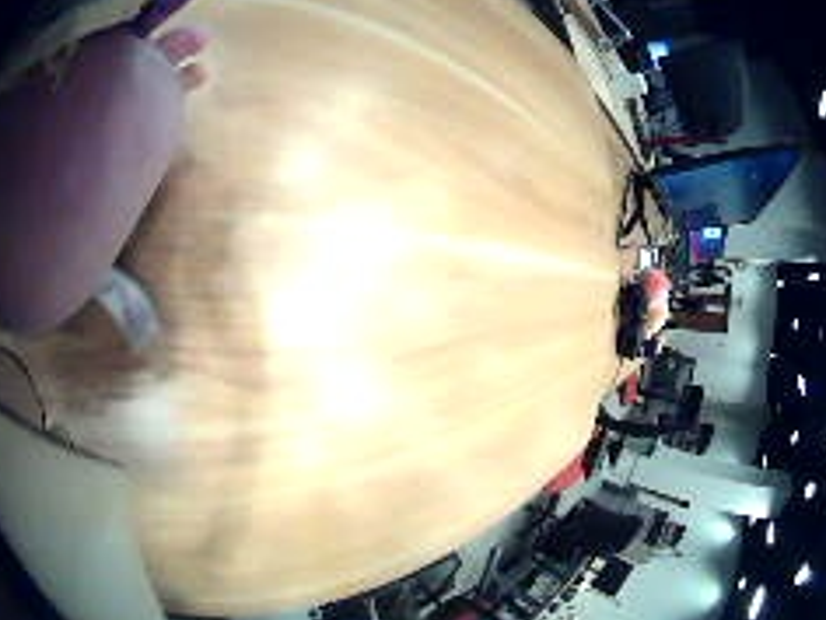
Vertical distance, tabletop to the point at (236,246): 0.0 cm
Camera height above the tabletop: 14.2 cm
